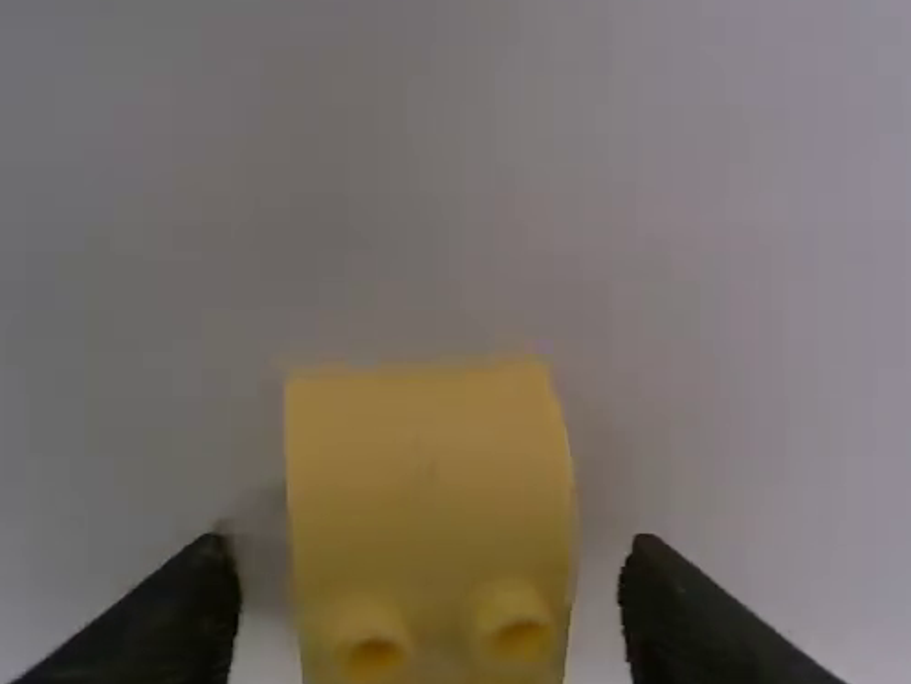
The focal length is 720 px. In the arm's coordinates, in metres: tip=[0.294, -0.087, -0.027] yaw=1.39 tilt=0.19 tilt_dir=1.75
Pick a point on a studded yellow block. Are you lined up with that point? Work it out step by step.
Studded yellow block: at (429, 503)
Going straight down, the gripper lands at: (426, 576)
Error right in the image ≈ -0.002 m
Error up in the image ≈ 0.021 m
Image right, in the arm's axes = (cos(yaw), sin(yaw)) = (cos(1.39), sin(1.39)) = (0.180, 0.984)
Image up, in the arm's axes = (-sin(yaw), cos(yaw)) = (-0.984, 0.180)
Move = error right × image right + error up × image up = -0.002 × (0.180, 0.984) + 0.021 × (-0.984, 0.180) = (-0.021, 0.002) m
Goal = tip + move = (0.294, -0.087) + (-0.021, 0.002) = (0.273, -0.085) m
Distance to move = √((-0.021)² + 0.002²) = 0.021 m
Lined up (within 0.02 m)? 0.021 ≥ 0.02, so no
